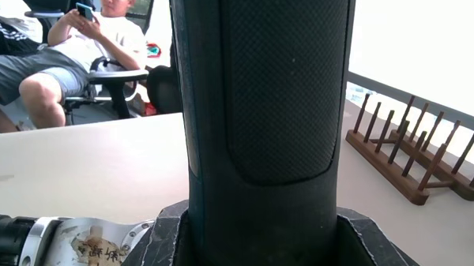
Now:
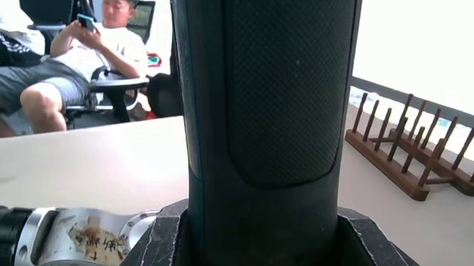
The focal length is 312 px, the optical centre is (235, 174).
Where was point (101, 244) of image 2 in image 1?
[103, 254]
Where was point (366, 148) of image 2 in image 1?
[367, 150]
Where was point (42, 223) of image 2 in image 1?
[45, 234]
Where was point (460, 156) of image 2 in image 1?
[461, 160]
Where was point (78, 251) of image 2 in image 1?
[81, 262]
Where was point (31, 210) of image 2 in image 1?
[33, 220]
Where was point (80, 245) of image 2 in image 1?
[83, 256]
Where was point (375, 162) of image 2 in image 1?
[376, 164]
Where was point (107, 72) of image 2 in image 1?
[106, 62]
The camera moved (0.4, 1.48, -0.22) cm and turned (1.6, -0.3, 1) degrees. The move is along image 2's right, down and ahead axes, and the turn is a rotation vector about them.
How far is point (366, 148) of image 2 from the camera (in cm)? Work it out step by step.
Match in image 1: (367, 150)
Lens distortion: small
With the camera's turn undone = (367, 150) rotated by (-1.6, 0.3, -1) degrees = (368, 156)
Disparity in y = 156 - 148 = 8 px, too small to triangulate
Depth by eye ~ 55.5 cm
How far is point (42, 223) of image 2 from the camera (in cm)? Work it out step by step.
Match in image 1: (45, 234)
Lens distortion: small
With the camera's turn undone = (45, 234) rotated by (-1.6, 0.3, -1) degrees = (47, 246)
Disparity in y = 246 - 223 = 23 px
Pixels from centre = 246 - 174 = 72 px
Depth = (focal length * move down - pixels from centre * move ahead) / disparity = (312 * 1.48 - 72 * (-0.22)) / 23 = (461.76 - (-15.84)) / 23 = 477.6 / 23 = 20.8 cm
